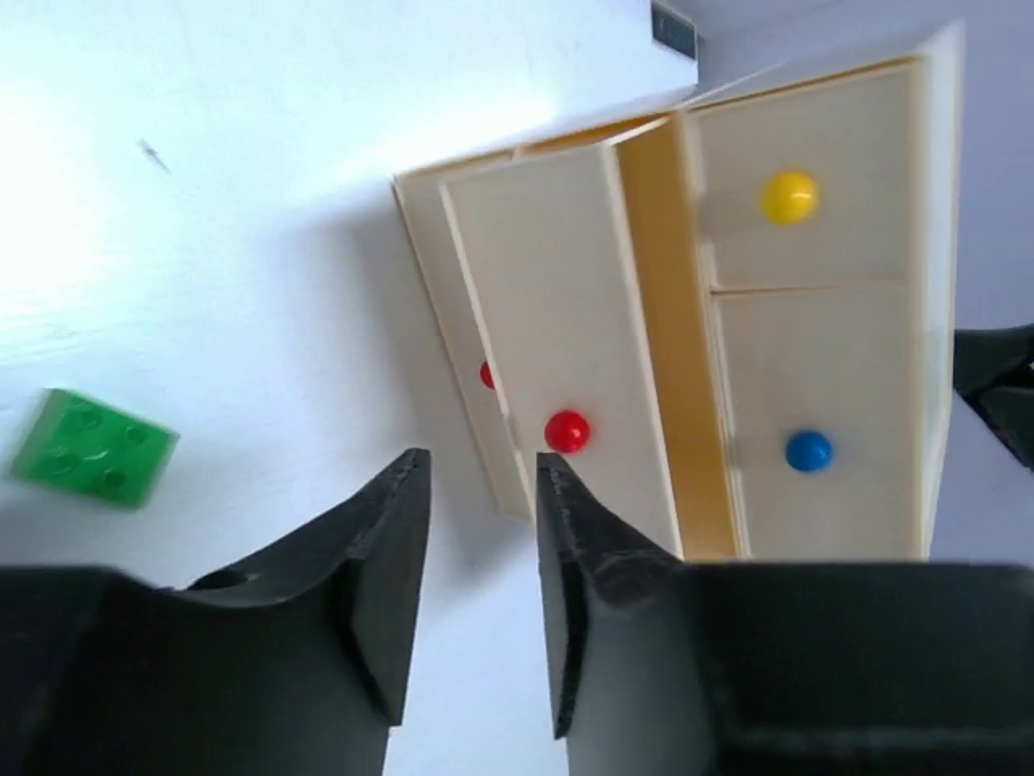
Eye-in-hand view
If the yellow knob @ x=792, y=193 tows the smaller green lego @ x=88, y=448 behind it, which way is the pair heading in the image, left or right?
Right
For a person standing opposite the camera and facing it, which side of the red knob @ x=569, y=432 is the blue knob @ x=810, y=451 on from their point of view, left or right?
Left
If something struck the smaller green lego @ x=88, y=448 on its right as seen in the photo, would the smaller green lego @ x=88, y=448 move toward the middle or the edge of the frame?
The edge
